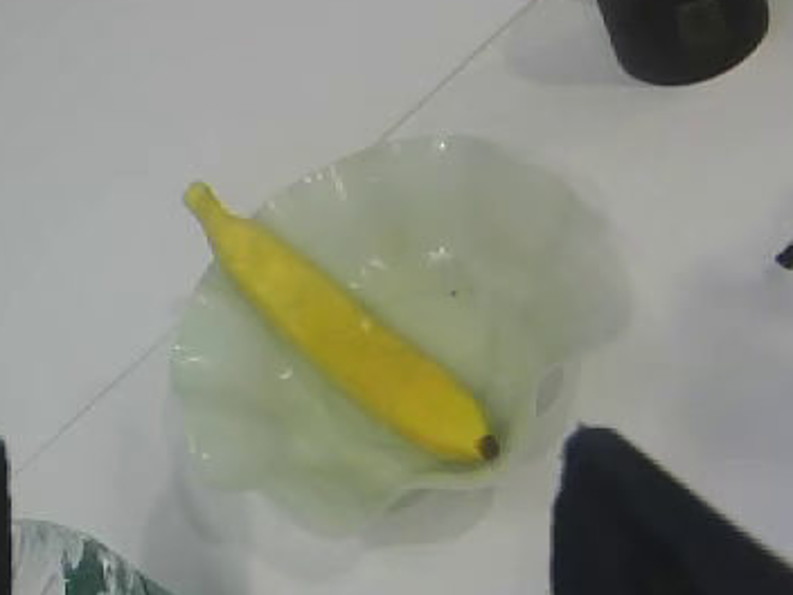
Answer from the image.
Forward distance along the approach axis, fingertips to the pale green plate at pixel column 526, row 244 in m? Answer in JSON. -> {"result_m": 0.406}
Check whether the banana sits less than 1 meter away from the jaw tips. Answer in JSON. -> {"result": true}
How far is the pale green plate displaced sideways from the gripper fingers in m? Answer in JSON. Count right as positive. -> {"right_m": 0.126}
